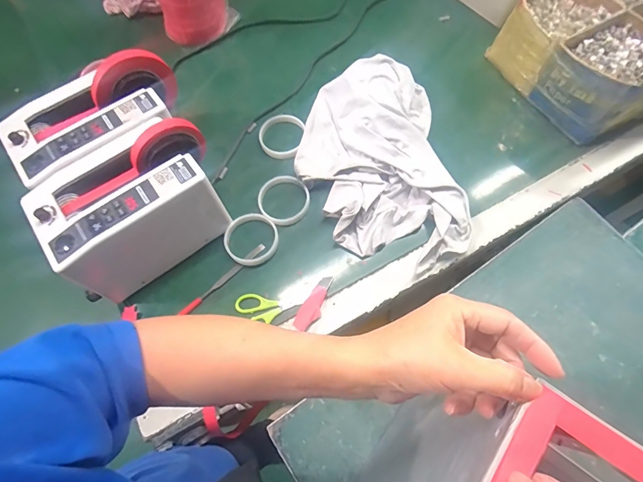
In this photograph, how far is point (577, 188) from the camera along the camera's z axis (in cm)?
58.6

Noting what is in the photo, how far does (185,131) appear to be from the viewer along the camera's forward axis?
492mm

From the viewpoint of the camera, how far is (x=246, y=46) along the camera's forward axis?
75.2 cm

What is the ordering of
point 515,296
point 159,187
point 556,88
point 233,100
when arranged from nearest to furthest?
point 159,187 < point 515,296 < point 556,88 < point 233,100

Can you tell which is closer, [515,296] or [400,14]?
[515,296]

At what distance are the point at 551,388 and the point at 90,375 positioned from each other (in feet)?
0.940

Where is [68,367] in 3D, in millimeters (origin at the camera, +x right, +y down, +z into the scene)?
(-162, 81, 235)

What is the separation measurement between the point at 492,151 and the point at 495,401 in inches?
20.20

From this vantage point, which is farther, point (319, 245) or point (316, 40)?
point (316, 40)

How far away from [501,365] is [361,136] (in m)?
0.472

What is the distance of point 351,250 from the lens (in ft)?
1.854

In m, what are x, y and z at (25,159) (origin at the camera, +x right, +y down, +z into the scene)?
(-0.395, -0.108, 0.490)

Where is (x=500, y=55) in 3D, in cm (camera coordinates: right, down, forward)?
(32.9, -34.1, 67.3)

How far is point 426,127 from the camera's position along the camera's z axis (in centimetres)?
64.5

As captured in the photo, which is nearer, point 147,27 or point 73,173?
point 73,173

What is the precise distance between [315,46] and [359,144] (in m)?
0.274

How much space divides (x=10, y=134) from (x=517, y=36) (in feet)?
2.580

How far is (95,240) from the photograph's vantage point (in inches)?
17.14

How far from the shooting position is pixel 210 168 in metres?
0.633

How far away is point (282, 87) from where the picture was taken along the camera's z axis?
2.302 feet

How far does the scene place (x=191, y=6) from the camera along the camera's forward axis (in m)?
0.672

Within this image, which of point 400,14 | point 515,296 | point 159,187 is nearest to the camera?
point 159,187

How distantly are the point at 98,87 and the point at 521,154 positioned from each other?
0.660 m
